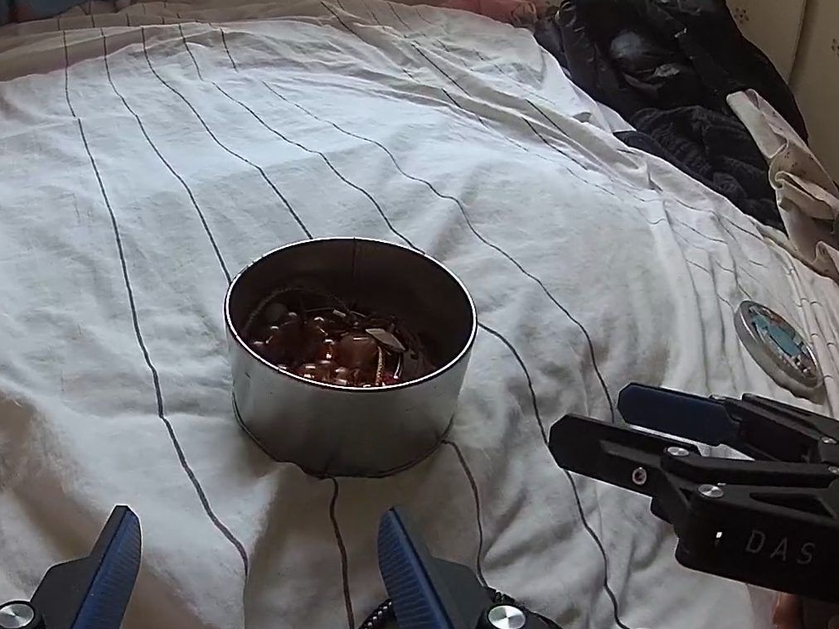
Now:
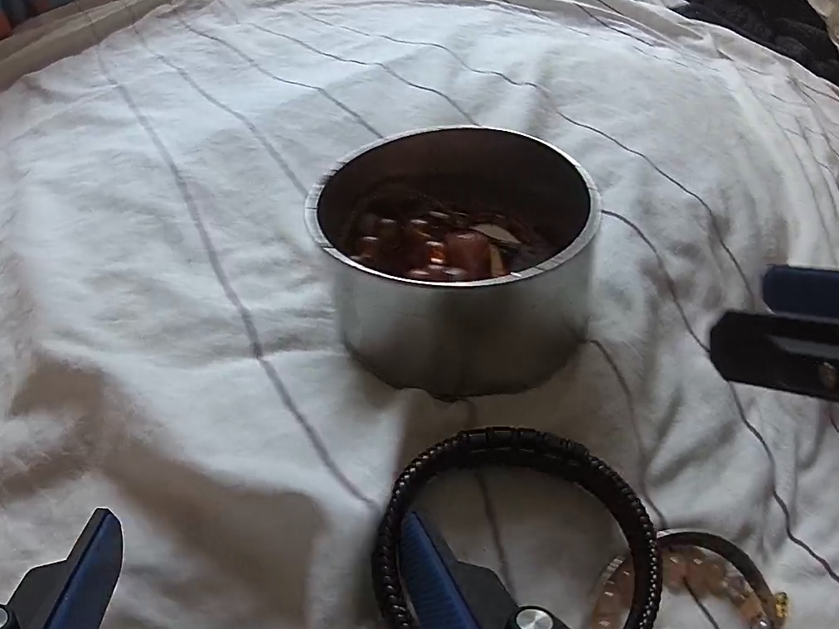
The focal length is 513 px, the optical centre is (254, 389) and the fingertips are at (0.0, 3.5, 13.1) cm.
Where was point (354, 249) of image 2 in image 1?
[257, 336]
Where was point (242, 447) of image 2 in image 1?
[140, 491]
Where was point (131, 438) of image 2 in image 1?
[46, 469]
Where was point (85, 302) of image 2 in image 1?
[19, 339]
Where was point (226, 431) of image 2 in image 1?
[129, 476]
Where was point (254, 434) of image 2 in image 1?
[151, 482]
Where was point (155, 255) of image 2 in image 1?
[85, 305]
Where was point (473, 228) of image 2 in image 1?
[366, 330]
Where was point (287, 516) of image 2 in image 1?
[175, 555]
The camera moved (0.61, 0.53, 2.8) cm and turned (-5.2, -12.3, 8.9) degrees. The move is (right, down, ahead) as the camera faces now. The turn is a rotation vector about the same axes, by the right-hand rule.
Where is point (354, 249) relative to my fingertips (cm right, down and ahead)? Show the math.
In image 1: (257, 336)
Lens distortion: too large to triangulate
Depth: about 18.1 cm
Right of the camera: about 3.7 cm
Down from the camera: about -5.1 cm
Offset = (right, down, depth) - fingertips = (3.7, -5.1, 18.1) - (0.0, 3.5, 13.1) = (3.7, -8.6, 5.0) cm
Between the fingers? no
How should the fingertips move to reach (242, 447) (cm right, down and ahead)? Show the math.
In image 1: (140, 491)
Lens distortion: too large to triangulate
Depth: about 13.6 cm
Right of the camera = (x - centre x) * depth / focal length = (242 - 254) * 13.6 / 513 = -0.3 cm
Down from the camera = (y - centre y) * depth / focal length = (447 - 389) * 13.6 / 513 = 1.5 cm
Offset = (right, down, depth) - fingertips = (-0.3, 1.5, 13.6) - (0.0, 3.5, 13.1) = (-0.3, -2.0, 0.5) cm
Between the fingers? maybe
